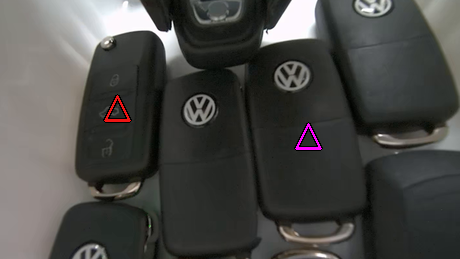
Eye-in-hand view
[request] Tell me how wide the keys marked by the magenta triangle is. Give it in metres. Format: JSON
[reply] {"answer_m": 0.031}
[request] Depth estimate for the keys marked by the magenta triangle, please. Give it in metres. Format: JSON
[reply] {"answer_m": 0.068}
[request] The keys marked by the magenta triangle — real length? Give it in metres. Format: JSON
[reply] {"answer_m": 0.058}
